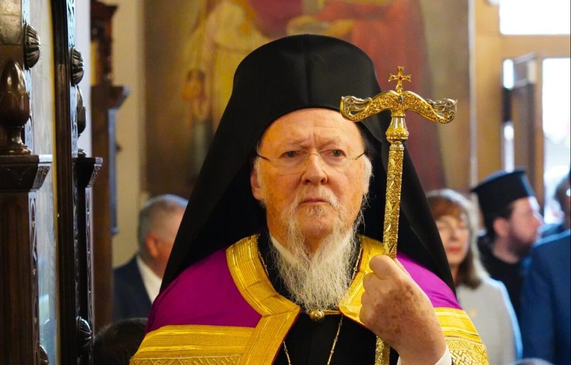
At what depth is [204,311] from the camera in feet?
9.90

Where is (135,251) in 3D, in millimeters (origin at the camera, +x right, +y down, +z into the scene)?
(-1544, 713, 8836)

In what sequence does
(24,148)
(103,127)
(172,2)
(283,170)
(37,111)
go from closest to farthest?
(24,148) < (37,111) < (283,170) < (103,127) < (172,2)

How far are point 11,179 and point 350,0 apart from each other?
8.09 meters

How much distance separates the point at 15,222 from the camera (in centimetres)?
205

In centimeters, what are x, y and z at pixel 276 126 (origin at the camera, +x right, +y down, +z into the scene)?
(-3, -20, 304)

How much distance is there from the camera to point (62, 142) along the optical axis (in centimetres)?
273

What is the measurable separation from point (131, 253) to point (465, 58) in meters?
4.28

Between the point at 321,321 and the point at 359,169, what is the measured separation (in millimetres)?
543

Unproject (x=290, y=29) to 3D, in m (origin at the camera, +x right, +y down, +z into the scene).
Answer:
(0.05, -1.70, 9.53)

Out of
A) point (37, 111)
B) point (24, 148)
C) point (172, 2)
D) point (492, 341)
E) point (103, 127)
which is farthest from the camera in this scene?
point (172, 2)

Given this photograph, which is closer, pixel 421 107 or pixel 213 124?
pixel 421 107

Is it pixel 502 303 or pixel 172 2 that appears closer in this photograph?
pixel 502 303

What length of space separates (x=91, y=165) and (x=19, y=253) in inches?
35.3

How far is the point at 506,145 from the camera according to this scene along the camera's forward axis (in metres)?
11.0

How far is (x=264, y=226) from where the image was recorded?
3.28 m

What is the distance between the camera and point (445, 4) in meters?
9.67

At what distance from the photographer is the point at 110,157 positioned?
639 cm

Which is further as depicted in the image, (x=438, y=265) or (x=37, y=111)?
(x=438, y=265)

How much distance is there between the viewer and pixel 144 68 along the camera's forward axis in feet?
30.5

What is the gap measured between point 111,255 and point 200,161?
2606 millimetres

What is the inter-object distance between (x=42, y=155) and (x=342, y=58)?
143 cm

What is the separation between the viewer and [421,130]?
9.45 m
